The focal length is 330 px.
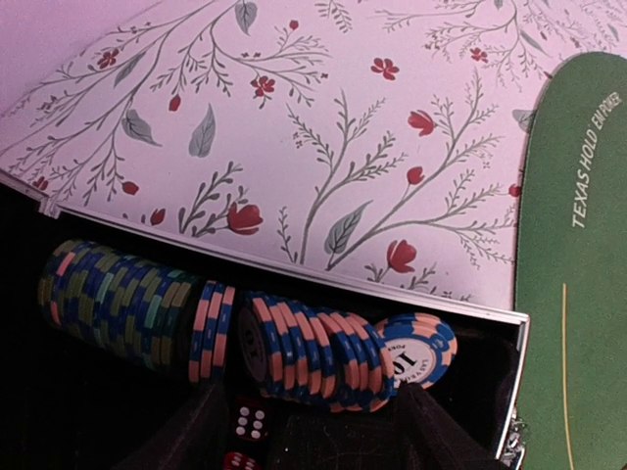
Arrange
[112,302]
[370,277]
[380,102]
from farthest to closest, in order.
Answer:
[380,102]
[370,277]
[112,302]

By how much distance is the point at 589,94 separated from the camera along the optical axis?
0.604 feet

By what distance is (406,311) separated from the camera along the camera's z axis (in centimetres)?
11.6

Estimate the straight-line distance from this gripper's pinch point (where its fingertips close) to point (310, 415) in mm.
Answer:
27

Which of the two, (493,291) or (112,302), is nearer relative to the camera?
(112,302)

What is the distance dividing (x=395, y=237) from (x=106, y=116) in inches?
6.72

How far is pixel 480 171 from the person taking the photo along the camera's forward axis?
0.532 feet

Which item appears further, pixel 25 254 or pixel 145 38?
pixel 145 38

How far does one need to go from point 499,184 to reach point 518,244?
3.4cm

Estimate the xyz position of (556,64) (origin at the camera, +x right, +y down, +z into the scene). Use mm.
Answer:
(193, -130, 190)

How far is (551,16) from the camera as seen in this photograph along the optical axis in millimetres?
207

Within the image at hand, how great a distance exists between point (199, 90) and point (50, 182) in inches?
3.98

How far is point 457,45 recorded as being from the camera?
0.602 ft

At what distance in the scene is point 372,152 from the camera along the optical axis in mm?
161

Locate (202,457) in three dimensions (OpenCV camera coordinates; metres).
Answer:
(-0.030, 0.063, 0.075)

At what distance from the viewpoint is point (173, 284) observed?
0.343 ft

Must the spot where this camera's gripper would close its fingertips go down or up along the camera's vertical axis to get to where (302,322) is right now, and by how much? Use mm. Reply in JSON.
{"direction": "up", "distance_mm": 22}

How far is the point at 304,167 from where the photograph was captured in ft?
0.515

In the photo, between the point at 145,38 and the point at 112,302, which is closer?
the point at 112,302

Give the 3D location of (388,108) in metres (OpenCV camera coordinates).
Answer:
(0.042, -0.065, 0.168)

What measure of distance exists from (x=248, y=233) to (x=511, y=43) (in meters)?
0.229

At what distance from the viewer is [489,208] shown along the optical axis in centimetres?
15.8

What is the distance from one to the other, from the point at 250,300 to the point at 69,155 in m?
0.141

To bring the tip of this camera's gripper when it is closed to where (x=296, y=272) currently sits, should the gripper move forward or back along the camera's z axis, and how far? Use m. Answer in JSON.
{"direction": "forward", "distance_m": 0.023}

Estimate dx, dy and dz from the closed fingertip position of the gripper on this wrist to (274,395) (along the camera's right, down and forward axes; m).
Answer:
(-0.013, 0.004, 0.011)

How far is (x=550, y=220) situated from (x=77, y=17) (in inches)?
13.98

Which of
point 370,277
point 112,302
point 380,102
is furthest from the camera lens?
point 380,102
